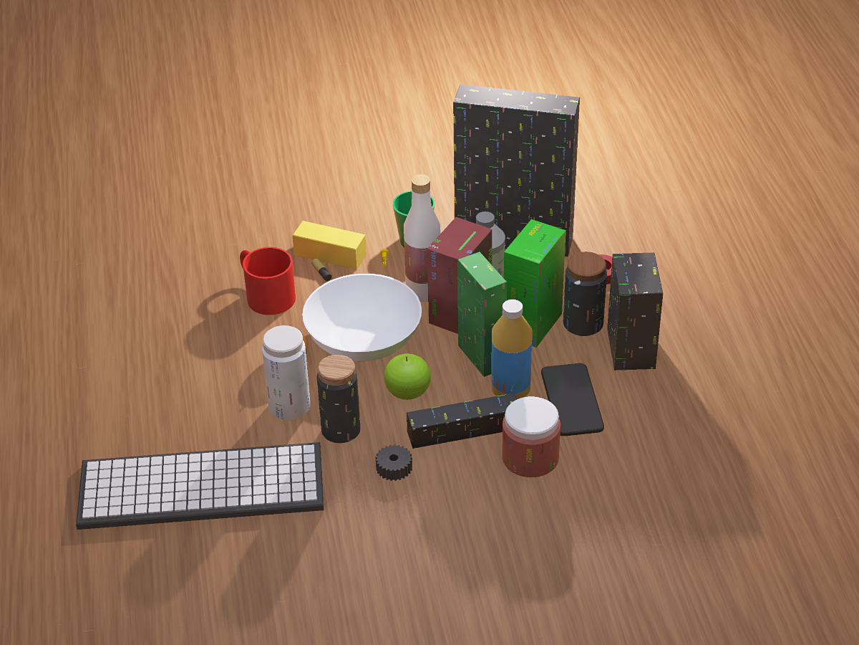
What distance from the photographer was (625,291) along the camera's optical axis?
2510 millimetres

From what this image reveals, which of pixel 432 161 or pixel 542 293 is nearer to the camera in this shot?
pixel 542 293

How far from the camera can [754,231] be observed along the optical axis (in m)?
2.869

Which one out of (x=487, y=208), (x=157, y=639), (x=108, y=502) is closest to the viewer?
(x=157, y=639)

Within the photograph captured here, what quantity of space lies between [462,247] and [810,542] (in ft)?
2.311

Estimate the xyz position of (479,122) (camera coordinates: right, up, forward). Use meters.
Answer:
(0.082, 0.327, 2.681)

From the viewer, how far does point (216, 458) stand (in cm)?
245.8

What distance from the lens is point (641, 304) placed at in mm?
2520

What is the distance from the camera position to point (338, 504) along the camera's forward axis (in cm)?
240.7

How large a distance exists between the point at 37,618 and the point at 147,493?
250 millimetres

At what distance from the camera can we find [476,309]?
253.9 cm

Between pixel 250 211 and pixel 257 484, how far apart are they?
0.686 meters

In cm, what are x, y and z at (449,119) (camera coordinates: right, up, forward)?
(3.8, 38.9, 314.5)

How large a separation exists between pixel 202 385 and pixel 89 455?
0.710ft

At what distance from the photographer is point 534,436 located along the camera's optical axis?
238.0 centimetres

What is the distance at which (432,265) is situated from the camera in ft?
8.577

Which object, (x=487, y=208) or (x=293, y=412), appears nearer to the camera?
(x=293, y=412)

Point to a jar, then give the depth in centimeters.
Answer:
[585, 294], 260.6 centimeters
